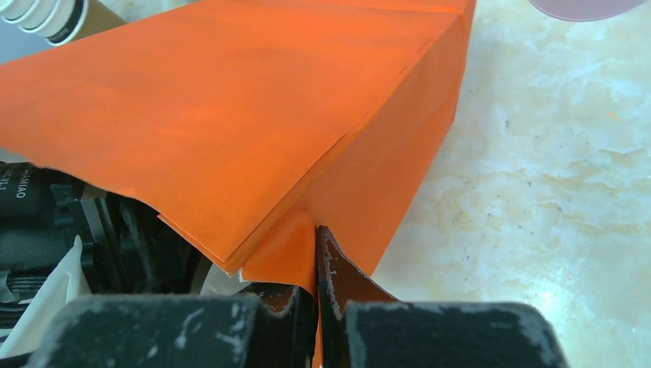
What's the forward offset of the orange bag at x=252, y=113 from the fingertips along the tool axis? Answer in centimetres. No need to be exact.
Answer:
4
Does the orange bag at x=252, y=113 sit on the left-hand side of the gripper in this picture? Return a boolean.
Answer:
true
